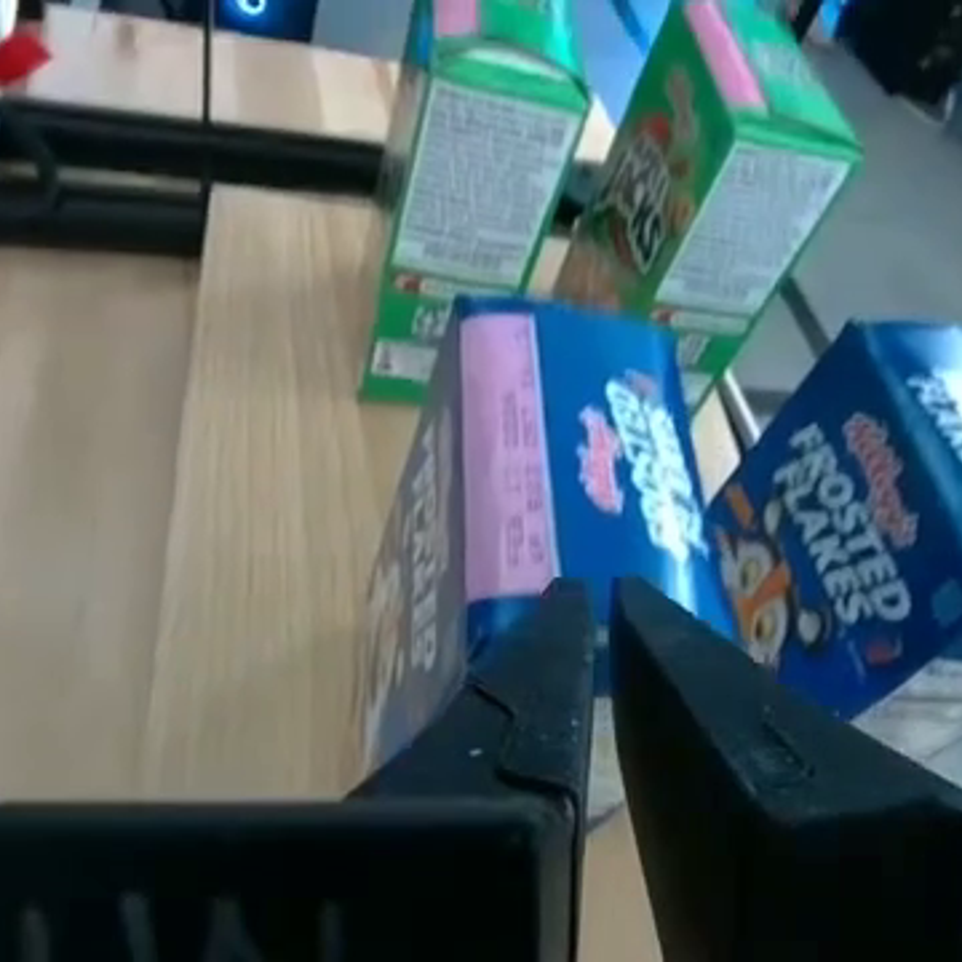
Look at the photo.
For a grab at the centre of this view, which way would the grab be too far relative to the green cereal box @ (733, 161), right or left? Answer: left
Suppose the green cereal box @ (733, 161) and a cup placed at the exact middle of the image trade positions. Which way does the green cereal box @ (733, 161) travel, left or right? Answer: left
